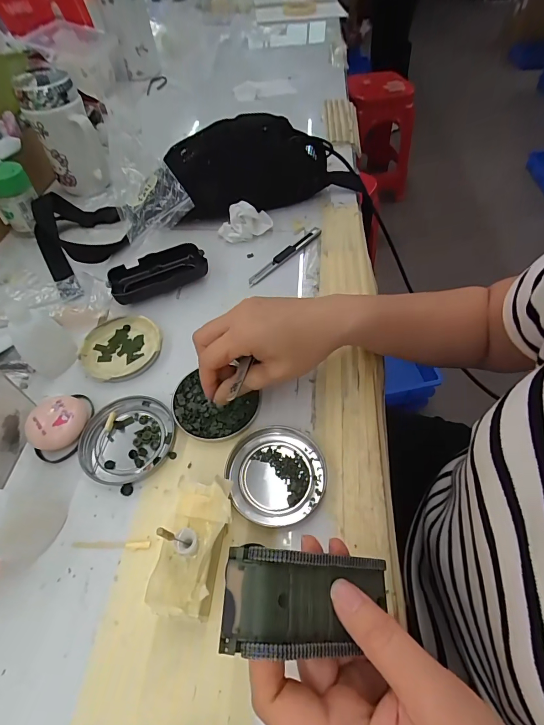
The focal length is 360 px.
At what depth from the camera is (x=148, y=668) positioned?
0.225m

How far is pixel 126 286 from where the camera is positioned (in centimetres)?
42.3

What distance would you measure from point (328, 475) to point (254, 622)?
13.8 centimetres

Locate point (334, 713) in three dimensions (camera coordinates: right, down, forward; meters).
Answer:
(0.028, 0.157, 0.160)

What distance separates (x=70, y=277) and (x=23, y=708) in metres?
0.388

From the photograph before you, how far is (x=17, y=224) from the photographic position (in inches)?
18.94

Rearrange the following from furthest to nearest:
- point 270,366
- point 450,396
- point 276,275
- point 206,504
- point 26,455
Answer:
point 450,396
point 276,275
point 26,455
point 270,366
point 206,504

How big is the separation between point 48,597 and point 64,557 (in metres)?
0.024

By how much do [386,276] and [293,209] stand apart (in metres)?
1.066

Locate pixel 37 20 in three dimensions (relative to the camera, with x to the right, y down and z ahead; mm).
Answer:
(-510, -743, 777)

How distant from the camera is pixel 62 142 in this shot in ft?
1.604

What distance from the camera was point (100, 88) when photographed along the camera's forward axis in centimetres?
75.9

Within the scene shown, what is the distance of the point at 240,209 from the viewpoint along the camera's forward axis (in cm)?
45.5

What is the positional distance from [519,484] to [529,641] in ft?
0.240

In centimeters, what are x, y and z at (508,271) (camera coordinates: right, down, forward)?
(132.0, -51.2, 200.0)

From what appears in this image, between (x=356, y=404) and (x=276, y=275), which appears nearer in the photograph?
(x=356, y=404)

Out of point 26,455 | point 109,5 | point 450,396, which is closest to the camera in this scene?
point 26,455

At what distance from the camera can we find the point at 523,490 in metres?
0.199

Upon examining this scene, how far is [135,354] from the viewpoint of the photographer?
14.52 inches

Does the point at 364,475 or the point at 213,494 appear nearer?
the point at 213,494

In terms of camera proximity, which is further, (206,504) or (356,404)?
(356,404)

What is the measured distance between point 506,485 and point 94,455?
1.003 feet

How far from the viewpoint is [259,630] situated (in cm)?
16.3
